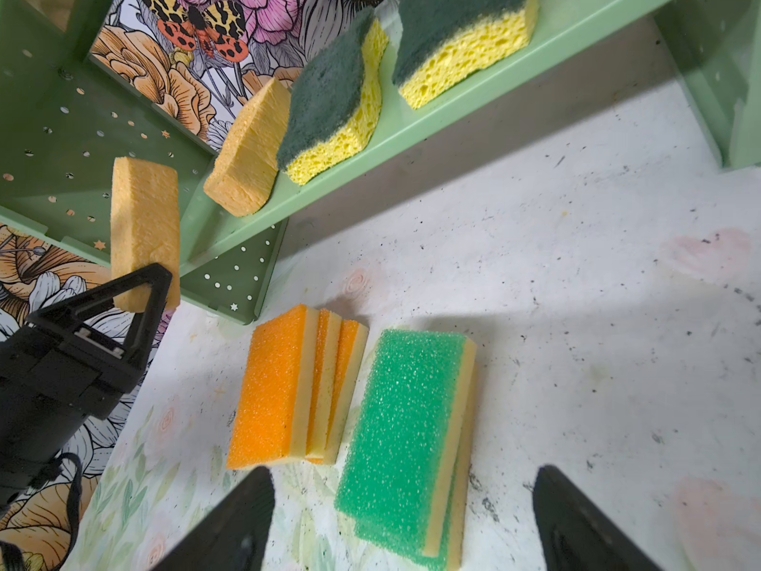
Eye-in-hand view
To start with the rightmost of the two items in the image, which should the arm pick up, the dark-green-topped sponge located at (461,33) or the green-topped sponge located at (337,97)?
The dark-green-topped sponge
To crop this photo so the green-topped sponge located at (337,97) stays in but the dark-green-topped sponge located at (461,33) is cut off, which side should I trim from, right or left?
Right
